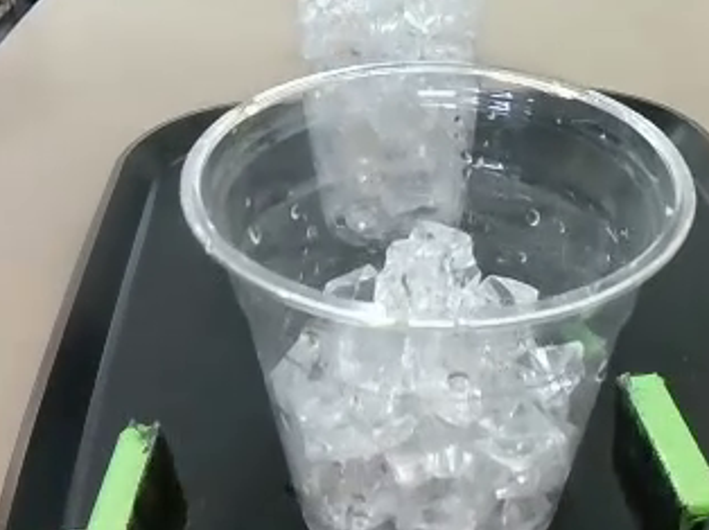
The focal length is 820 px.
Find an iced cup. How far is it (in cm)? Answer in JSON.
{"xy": [430, 352], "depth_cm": 11.6}
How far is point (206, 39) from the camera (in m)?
0.504
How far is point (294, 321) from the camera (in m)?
0.122
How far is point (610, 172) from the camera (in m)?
0.163
